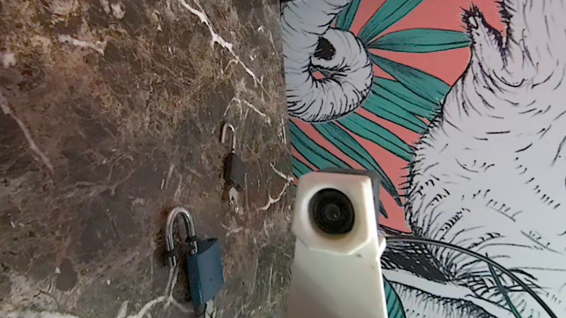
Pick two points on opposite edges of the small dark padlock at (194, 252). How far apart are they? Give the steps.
Real size ~ 8.1 cm
Edges: (171, 210), (217, 293)
Size in pixels = sqrt((217 - 171)**2 + (293 - 210)**2) = 95 px
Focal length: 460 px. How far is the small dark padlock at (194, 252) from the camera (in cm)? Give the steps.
Depth = focal length * real size / size in pixels = 460 * 8.1 / 95 = 39.2 cm
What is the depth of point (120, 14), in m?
0.34
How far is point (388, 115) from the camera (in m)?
0.77
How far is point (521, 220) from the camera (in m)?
0.68
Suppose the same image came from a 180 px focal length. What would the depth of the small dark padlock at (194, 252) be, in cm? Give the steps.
Depth = focal length * real size / size in pixels = 180 * 8.1 / 95 = 15.3 cm
